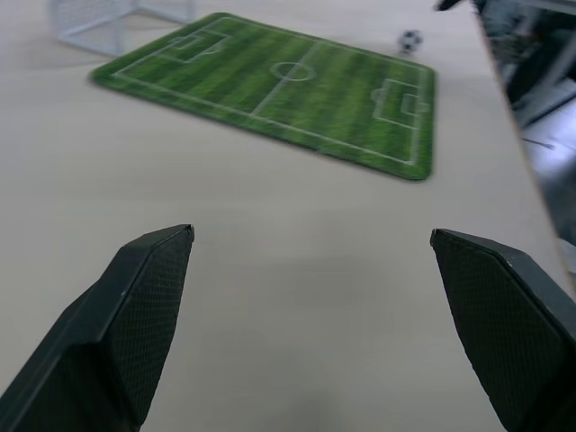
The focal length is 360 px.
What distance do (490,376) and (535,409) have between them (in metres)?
0.012

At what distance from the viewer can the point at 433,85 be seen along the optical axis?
323 mm

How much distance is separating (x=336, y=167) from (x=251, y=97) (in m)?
0.092

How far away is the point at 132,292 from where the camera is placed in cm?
6.4

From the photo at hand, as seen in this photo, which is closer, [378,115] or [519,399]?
[519,399]

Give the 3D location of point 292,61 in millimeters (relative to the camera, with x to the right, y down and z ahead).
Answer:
(4, -140, 318)

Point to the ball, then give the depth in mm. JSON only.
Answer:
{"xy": [410, 40], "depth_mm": 380}

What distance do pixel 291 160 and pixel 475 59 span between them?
0.317 metres

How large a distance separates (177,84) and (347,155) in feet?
0.446

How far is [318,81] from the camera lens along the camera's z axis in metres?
0.293

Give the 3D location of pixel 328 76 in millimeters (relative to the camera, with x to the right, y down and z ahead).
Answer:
(34, -120, 303)

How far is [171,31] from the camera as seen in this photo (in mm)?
329

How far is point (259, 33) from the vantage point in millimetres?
360

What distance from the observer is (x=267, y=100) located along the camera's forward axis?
0.257 m

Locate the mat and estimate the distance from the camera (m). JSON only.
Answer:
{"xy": [278, 85], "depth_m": 0.279}

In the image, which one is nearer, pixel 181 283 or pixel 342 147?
pixel 181 283

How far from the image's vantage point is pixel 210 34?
337mm

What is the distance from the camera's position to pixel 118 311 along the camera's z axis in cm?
6.0

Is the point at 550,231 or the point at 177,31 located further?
the point at 177,31
